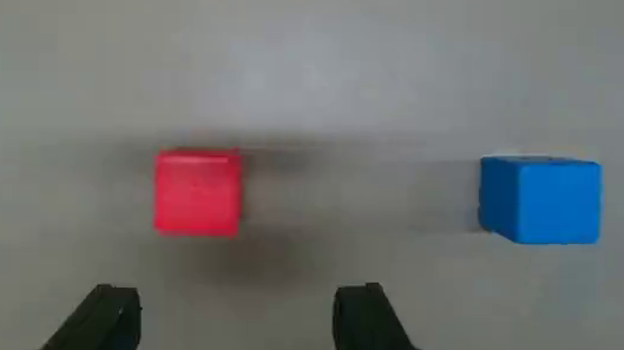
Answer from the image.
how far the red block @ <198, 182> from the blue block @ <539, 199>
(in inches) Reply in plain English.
The 3D distance between the red block @ <198, 182> and the blue block @ <539, 199> comes to 8.0 inches.
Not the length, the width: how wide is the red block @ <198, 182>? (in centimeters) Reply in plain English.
The real-world width of the red block @ <198, 182> is close to 5.2 centimeters.
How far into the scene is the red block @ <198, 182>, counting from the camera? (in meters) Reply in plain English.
The red block @ <198, 182> sits 0.273 meters from the camera.
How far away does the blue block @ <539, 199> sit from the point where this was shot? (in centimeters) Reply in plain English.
The camera sees the blue block @ <539, 199> at a depth of 26.8 centimeters.
